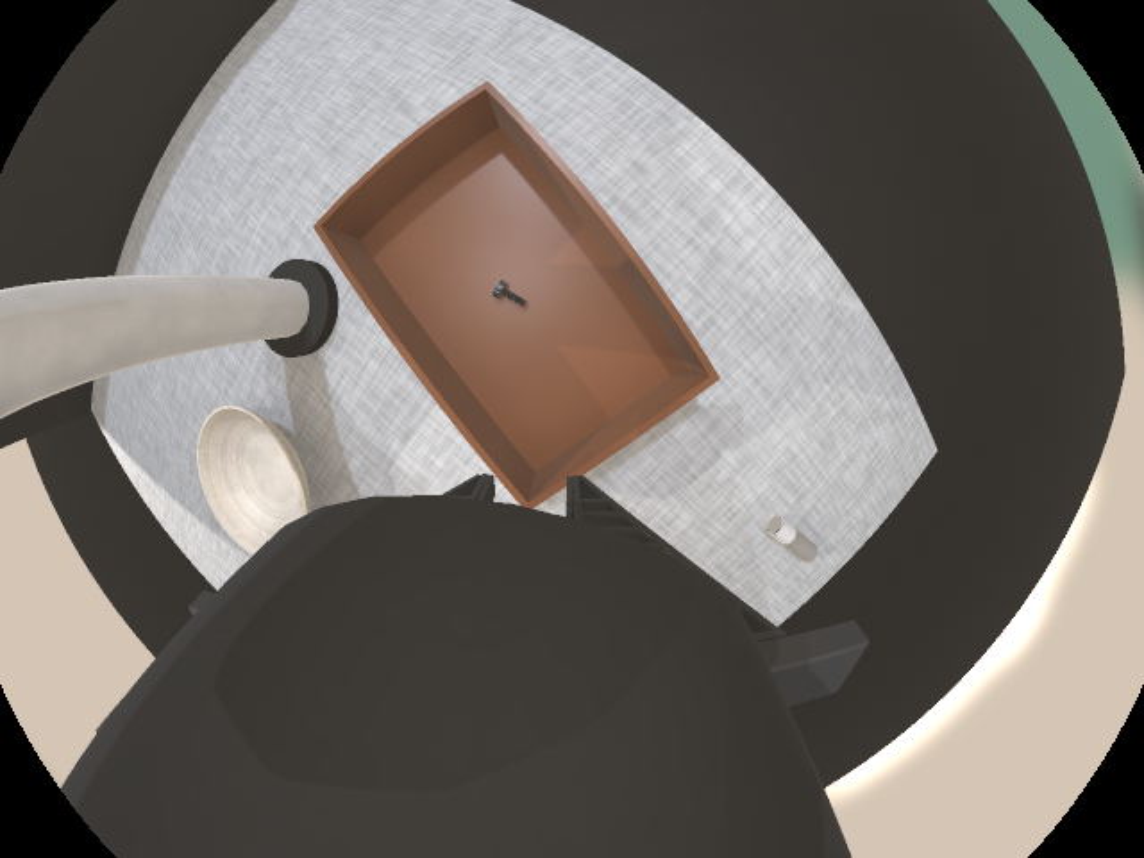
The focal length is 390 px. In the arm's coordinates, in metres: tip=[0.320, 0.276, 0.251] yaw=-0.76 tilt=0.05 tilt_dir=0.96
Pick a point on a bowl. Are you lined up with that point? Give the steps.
Bowl: pixel (249, 476)
Where the gripper would land: (556, 380)
Error right in the picture ≈ -0.347 m
Error up in the picture ≈ -0.098 m
Picture right, in the arm's axes = (cos(yaw), sin(yaw)) = (cos(-0.76), sin(-0.76)) = (0.725, -0.689)
Picture up, in the arm's axes = (-sin(yaw), cos(yaw)) = (0.689, 0.725)
Move = error right × picture right + error up × picture up = -0.347 × (0.725, -0.689) + (-0.098) × (0.689, 0.725) = (-0.319, 0.168) m
Goal = tip + move = (0.320, 0.276) + (-0.319, 0.168) = (0.001, 0.444) m
Length of the move = √((-0.319)² + 0.168²) = 0.361 m
Lined up (within 0.02 m)? 0.361 ≥ 0.02, so no
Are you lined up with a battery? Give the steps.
Battery: pixel (792, 538)
Where the gripper would land: (556, 380)
Error right in the picture ≈ 0.230 m
Error up in the picture ≈ -0.143 m
Picture right, in the arm's axes = (cos(yaw), sin(yaw)) = (cos(-0.76), sin(-0.76)) = (0.725, -0.689)
Picture up, in the arm's axes = (-sin(yaw), cos(yaw)) = (0.689, 0.725)
Move = error right × picture right + error up × picture up = 0.230 × (0.725, -0.689) + (-0.143) × (0.689, 0.725) = (0.068, -0.262) m
Goal = tip + move = (0.320, 0.276) + (0.068, -0.262) = (0.388, 0.014) m
Length of the move = √(0.068² + (-0.262)²) = 0.271 m
Lined up (within 0.02 m)? 0.271 ≥ 0.02, so no
